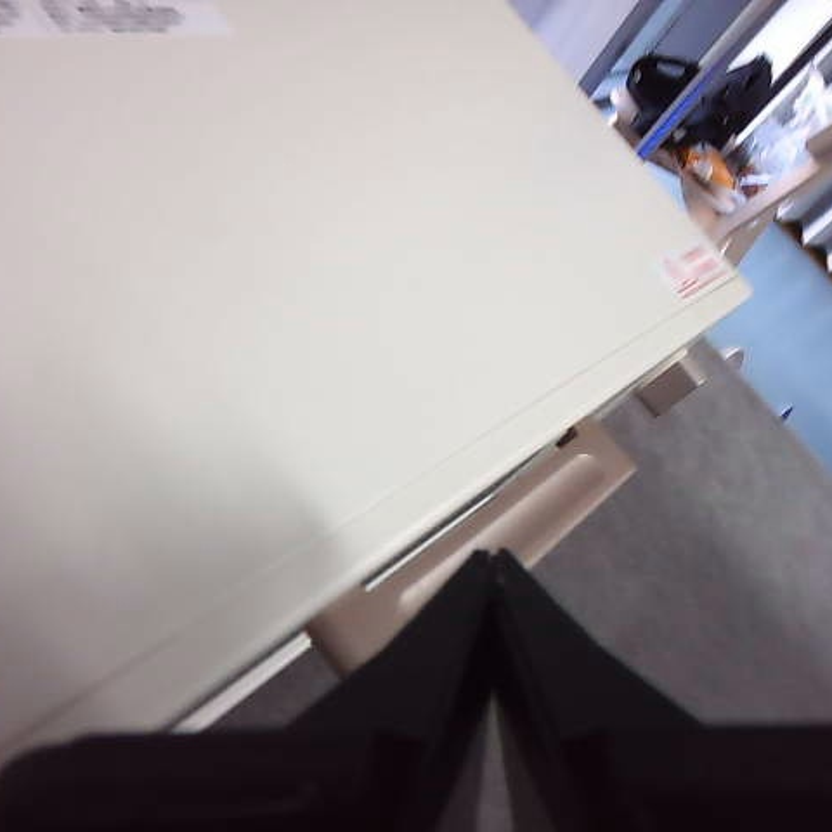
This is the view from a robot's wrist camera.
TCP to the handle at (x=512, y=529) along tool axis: 10.2 cm
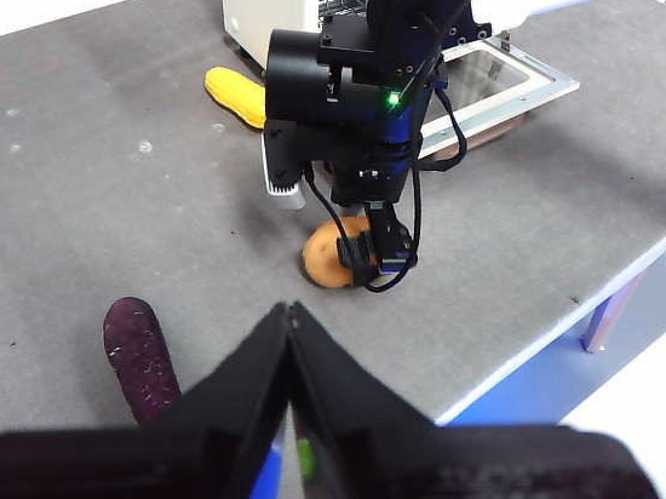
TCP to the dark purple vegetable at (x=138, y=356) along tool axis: 25.2 cm
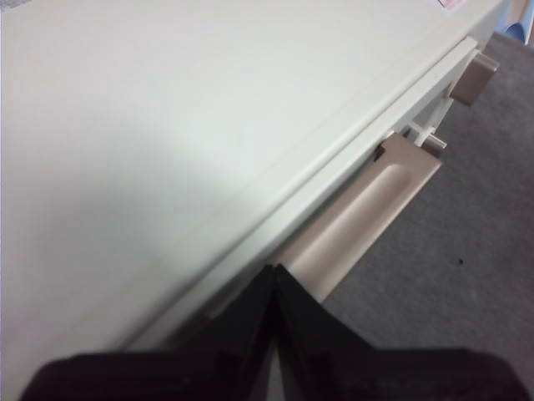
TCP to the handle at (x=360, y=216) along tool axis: 3.1 cm
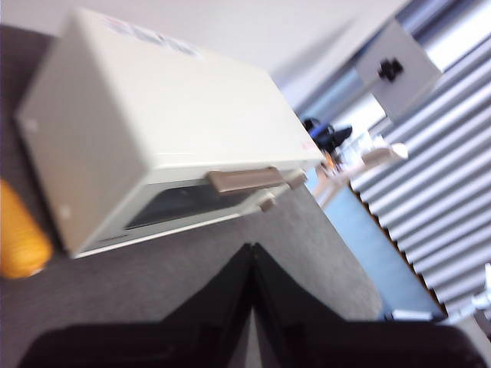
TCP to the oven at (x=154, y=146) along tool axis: 20.0 cm
